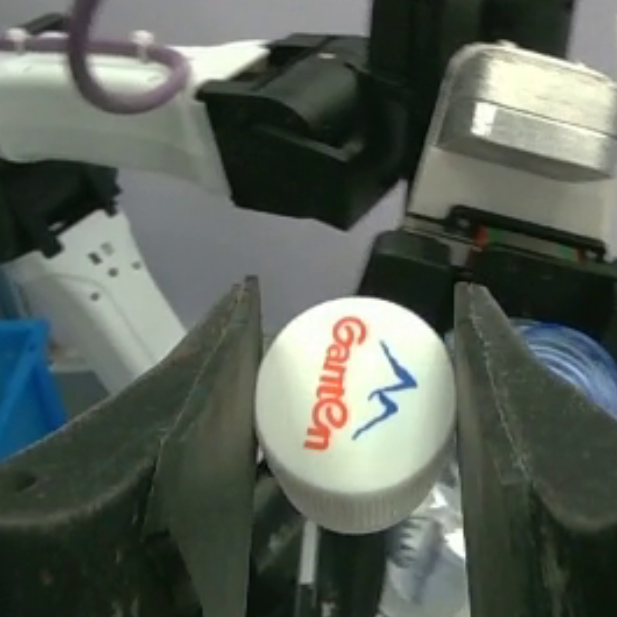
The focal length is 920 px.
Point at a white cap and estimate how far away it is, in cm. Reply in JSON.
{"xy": [355, 401], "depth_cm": 13.1}
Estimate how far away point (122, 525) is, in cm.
7.3
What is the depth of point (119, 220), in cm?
56.2
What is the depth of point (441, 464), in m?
0.131
